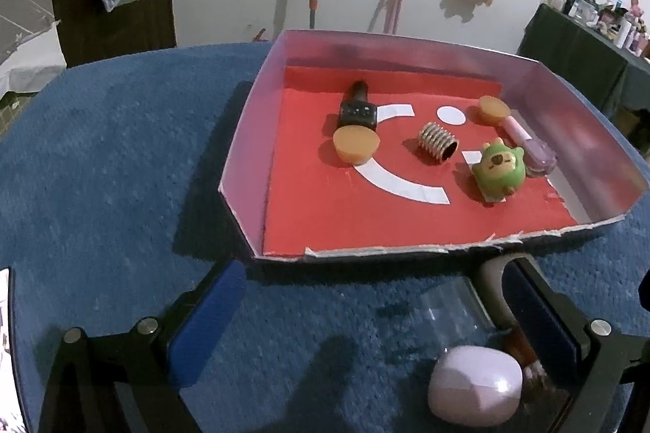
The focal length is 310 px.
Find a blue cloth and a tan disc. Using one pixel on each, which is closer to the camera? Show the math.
Blue cloth: pixel (305, 341), depth: about 14.9 cm
Tan disc: pixel (356, 143), depth: about 24.8 cm
Compare the depths: 14.9 < 24.8
Closer: blue cloth
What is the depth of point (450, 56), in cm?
32.8
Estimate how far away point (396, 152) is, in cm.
27.2
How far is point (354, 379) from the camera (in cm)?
13.7
